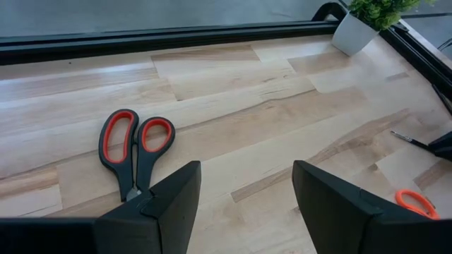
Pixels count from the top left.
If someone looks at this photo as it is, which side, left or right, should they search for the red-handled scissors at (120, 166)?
left
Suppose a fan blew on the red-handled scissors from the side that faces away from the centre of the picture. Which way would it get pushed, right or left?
right
